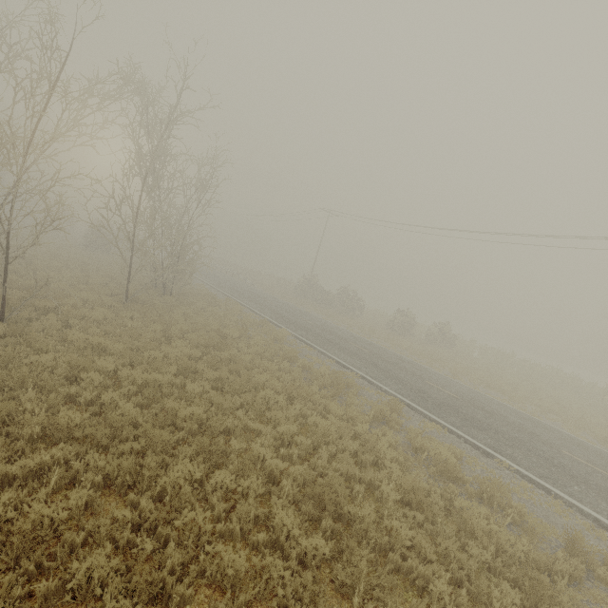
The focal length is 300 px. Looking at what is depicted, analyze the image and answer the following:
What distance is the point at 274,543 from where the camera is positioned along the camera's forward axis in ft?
17.0

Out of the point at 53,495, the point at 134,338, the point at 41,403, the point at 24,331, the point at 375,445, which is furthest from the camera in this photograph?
the point at 134,338

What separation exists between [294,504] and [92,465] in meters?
3.77

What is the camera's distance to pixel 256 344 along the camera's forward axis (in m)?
14.6

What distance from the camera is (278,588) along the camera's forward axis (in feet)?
13.7

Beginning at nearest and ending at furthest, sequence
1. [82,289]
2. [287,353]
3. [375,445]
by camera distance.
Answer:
[375,445] < [287,353] < [82,289]

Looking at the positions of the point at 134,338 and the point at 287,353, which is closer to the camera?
the point at 134,338

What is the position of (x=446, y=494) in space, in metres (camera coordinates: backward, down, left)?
(-7.36, 4.61, -3.46)

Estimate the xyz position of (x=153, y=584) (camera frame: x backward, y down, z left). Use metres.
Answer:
(-3.85, 3.55, 1.91)

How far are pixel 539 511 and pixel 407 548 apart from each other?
4.64 metres

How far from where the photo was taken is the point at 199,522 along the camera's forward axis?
190 inches

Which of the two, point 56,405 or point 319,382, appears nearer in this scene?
point 56,405

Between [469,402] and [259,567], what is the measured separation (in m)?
13.2

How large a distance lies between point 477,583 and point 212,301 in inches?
796

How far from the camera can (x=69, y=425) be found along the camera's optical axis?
6363 mm

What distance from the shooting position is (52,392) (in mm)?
7504

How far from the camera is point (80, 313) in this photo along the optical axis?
41.3ft

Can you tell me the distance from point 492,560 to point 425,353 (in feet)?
62.7

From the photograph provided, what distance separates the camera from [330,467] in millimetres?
7348

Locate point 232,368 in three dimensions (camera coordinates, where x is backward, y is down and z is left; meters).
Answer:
(-11.22, 2.37, 2.65)

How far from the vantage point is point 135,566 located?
3.99 meters

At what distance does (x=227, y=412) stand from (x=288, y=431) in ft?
5.83

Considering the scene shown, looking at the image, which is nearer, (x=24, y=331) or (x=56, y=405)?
(x=56, y=405)
